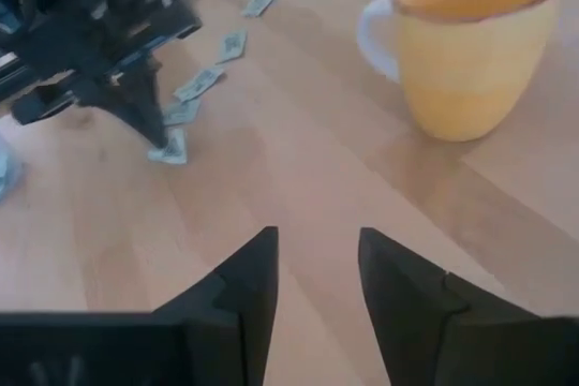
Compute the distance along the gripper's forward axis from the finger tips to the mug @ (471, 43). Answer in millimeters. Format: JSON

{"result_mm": 96}

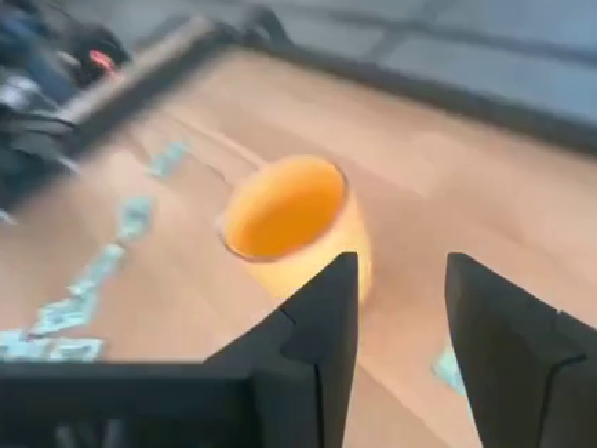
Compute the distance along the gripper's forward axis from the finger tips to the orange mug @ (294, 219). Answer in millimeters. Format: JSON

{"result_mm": 204}

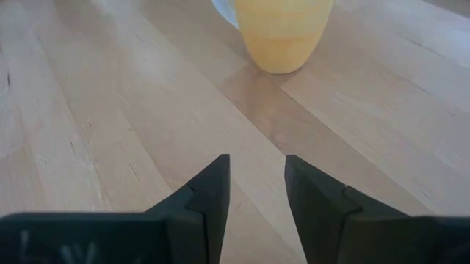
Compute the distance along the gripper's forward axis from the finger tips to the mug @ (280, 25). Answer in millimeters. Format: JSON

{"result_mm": 108}

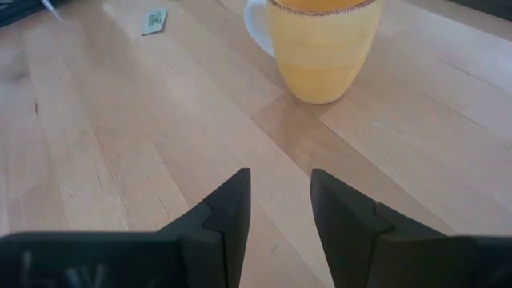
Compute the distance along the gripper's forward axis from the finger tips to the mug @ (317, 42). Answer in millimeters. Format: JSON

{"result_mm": 103}

